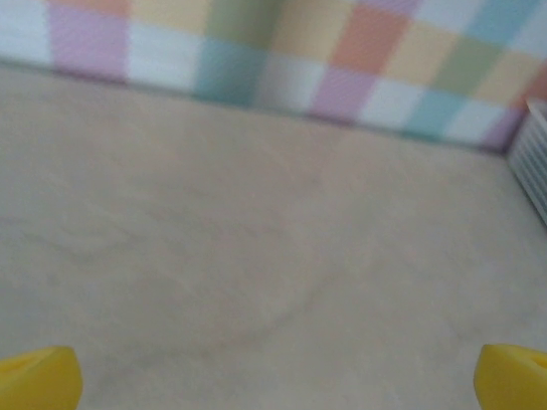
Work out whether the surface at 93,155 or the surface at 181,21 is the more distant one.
surface at 181,21
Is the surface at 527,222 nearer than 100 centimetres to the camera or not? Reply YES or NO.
YES
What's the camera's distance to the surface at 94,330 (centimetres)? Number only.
29.5
